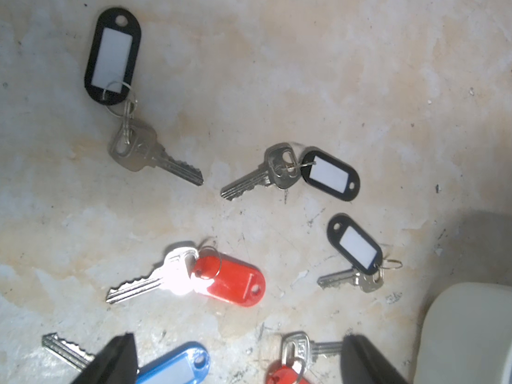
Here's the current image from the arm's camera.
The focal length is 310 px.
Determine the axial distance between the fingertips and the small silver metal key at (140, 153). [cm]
That'd be 9.3cm.

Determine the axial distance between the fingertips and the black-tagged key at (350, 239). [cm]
That'd be 10.7cm.

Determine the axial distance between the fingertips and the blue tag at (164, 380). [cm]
That'd be 4.3cm.

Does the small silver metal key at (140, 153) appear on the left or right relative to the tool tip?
That's left.

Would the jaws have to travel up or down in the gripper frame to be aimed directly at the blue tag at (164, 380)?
The gripper should go down.

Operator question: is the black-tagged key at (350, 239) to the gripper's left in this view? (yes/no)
No.

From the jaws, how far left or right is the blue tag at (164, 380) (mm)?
That's 47mm to the left.

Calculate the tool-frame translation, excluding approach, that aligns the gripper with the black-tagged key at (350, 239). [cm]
Go 6.9cm to the right and 4.5cm down.

